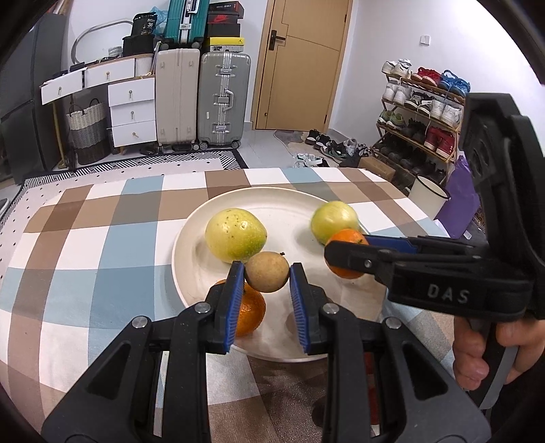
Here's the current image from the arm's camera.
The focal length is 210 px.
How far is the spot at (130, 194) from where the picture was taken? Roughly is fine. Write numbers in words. Two hundred fifty-one millimetres.
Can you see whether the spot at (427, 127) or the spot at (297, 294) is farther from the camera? The spot at (427, 127).
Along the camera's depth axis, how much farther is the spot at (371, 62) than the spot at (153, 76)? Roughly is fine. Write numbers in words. Four hundred fifty-one millimetres.
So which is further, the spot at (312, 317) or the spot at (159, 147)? The spot at (159, 147).
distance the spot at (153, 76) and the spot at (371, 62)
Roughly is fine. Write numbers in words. One thousand nine hundred three millimetres.
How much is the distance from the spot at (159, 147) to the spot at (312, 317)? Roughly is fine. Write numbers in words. One thousand five hundred seventy millimetres.
